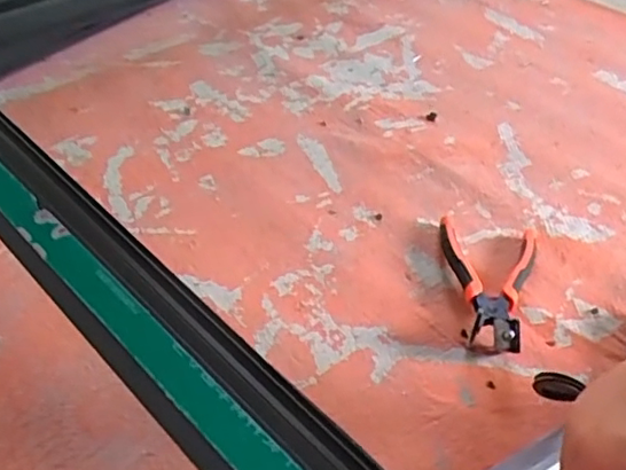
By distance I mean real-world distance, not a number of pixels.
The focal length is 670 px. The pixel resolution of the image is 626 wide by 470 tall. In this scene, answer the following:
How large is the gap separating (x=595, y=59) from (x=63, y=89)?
0.74m

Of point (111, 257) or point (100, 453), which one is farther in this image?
point (100, 453)

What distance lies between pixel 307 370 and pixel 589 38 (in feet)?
2.46

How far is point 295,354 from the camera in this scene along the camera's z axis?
55.9 centimetres

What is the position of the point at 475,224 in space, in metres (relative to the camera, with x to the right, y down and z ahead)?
(0.169, -0.011, 0.695)

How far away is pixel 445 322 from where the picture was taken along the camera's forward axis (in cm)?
59.3

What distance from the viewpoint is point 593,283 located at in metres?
0.64

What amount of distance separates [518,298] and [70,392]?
383 mm

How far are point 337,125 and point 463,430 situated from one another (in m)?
0.43

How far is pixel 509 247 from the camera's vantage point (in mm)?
675

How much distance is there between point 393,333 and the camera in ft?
1.92

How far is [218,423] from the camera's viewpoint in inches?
12.09

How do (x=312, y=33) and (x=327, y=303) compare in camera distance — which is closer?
(x=327, y=303)

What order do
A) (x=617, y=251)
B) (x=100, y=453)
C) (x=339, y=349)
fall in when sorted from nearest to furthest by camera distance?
(x=100, y=453), (x=339, y=349), (x=617, y=251)

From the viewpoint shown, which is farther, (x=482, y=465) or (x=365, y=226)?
(x=365, y=226)

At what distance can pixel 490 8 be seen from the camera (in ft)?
3.52

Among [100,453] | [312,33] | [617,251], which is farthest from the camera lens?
[312,33]

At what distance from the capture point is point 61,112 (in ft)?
2.68

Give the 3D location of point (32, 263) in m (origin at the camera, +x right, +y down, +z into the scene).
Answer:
(-0.162, 0.016, 0.386)

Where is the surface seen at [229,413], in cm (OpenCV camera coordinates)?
(-3.9, 8.3, 31.0)

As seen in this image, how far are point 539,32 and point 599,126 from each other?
252 mm

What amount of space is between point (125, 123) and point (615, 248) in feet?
1.87

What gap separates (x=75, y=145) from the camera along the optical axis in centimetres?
76.7
